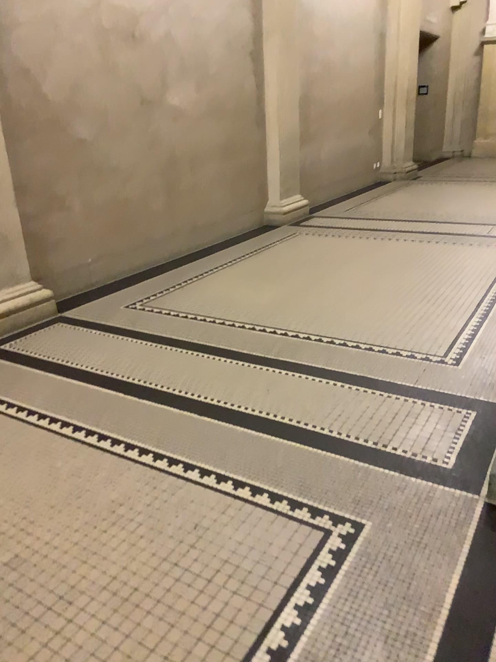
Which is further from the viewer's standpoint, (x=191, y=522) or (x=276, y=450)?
(x=276, y=450)

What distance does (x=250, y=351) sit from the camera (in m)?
3.22

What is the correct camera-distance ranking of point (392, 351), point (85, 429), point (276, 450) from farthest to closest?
point (392, 351) → point (85, 429) → point (276, 450)

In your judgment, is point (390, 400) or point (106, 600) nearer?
point (106, 600)

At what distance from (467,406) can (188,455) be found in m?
1.28

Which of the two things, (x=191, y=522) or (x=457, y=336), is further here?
(x=457, y=336)

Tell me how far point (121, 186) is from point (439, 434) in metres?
3.52

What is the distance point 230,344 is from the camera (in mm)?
3342

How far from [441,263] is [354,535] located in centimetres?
344

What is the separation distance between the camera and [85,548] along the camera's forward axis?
5.88 feet

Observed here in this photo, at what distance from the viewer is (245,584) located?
162cm

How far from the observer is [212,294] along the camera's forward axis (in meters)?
4.25

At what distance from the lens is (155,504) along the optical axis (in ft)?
6.51

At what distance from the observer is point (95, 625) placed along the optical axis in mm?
1518

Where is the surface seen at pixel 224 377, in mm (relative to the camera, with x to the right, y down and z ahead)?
(-117, 285, 2914)

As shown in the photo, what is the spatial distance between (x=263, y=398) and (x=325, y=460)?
578mm

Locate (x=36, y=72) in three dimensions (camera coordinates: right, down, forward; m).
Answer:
(-1.48, -1.76, 3.85)

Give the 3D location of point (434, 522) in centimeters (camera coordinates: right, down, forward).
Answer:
(62, 66, 183)

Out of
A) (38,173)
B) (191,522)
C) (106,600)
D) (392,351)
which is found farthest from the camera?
(38,173)

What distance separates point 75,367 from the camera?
3.13 metres

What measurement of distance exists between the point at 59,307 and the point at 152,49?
8.06 ft

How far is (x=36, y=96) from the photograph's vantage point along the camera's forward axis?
3877 mm

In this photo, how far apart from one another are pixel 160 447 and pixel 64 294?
8.12 feet
